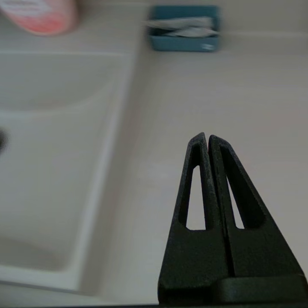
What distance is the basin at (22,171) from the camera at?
Approximately 51.7cm.
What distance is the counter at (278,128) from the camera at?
Approximately 38.8cm.
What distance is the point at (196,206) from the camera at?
Approximately 35.9cm.
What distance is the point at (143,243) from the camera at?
Approximately 36.0cm.
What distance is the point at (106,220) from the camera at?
Approximately 36.4cm.
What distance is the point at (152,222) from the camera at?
Approximately 36.8cm.
